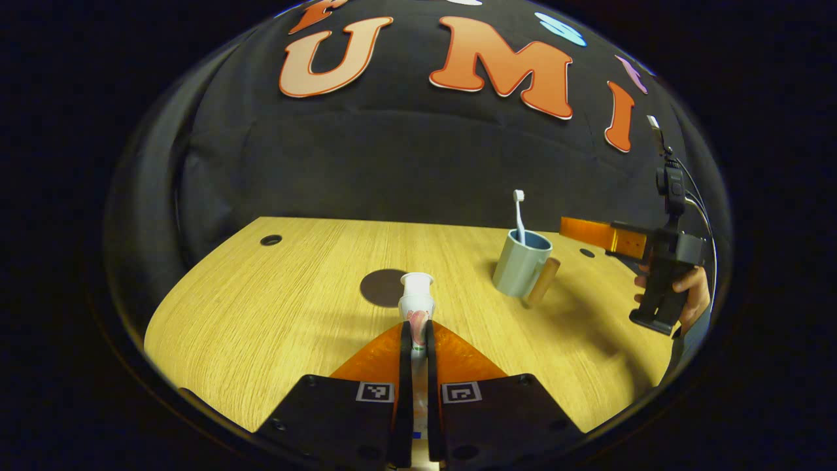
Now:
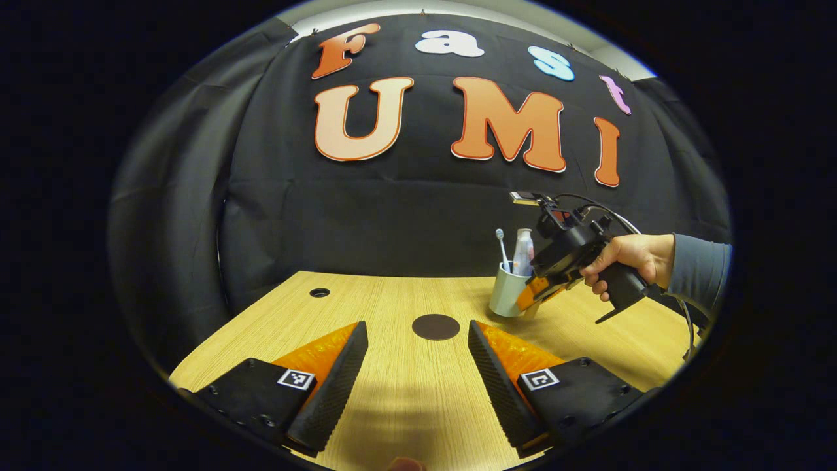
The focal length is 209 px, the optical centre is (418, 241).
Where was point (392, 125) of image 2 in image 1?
[361, 57]
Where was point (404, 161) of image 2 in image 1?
[371, 90]
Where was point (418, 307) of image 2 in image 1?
[376, 258]
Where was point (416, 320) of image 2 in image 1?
[367, 276]
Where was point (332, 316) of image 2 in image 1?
[274, 268]
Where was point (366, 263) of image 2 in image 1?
[327, 207]
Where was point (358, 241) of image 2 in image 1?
[318, 181]
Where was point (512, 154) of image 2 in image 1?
[506, 90]
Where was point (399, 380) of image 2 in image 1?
[327, 354]
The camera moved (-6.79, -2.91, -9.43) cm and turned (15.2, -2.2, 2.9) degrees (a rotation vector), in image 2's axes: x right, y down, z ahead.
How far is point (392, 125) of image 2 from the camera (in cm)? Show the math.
Same point in image 1: (361, 57)
Lens distortion: too large to triangulate
Depth by eye: about 50.6 cm
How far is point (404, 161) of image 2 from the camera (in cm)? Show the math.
Same point in image 1: (371, 90)
Lens distortion: too large to triangulate
Depth by eye: about 54.5 cm
